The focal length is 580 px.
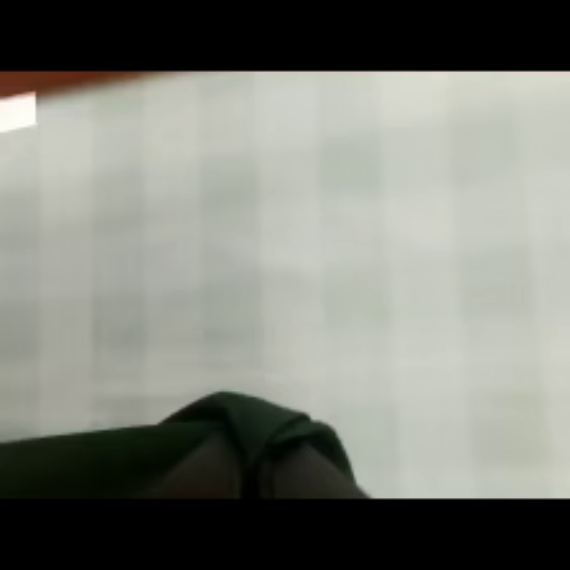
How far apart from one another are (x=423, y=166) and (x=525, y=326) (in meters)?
0.112

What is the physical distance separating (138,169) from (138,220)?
0.035m

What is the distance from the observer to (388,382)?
0.346m

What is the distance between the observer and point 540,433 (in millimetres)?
323

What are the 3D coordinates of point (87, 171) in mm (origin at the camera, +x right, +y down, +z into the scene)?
(-111, -101, 407)

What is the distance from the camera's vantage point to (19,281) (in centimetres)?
41.1

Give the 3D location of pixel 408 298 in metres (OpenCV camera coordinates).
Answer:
(0.096, -0.011, 0.349)

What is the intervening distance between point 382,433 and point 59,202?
0.268 metres

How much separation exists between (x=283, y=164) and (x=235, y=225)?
1.96 inches

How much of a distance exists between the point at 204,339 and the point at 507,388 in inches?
7.15

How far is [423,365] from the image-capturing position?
34.3 centimetres

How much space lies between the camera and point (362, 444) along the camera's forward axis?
1.126 feet

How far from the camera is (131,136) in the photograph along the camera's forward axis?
1.316 feet

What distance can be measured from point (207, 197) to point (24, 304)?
0.149 metres

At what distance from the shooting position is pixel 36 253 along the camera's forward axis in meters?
0.410

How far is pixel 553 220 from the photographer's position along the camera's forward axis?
33.5 cm

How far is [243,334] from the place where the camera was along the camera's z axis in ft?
1.213

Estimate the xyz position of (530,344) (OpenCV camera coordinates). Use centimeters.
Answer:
(16.0, 1.6, 33.0)
